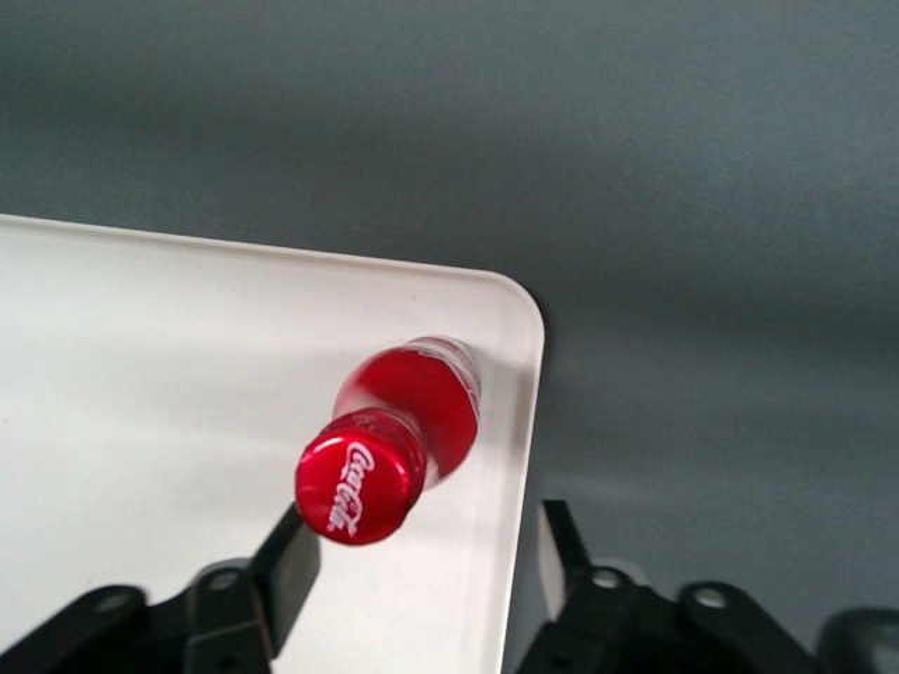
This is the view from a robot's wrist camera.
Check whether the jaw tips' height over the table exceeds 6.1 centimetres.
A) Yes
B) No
A)
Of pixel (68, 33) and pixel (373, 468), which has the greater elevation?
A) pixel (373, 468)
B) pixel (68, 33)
A)
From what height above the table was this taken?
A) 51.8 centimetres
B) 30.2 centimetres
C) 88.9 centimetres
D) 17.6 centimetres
B)
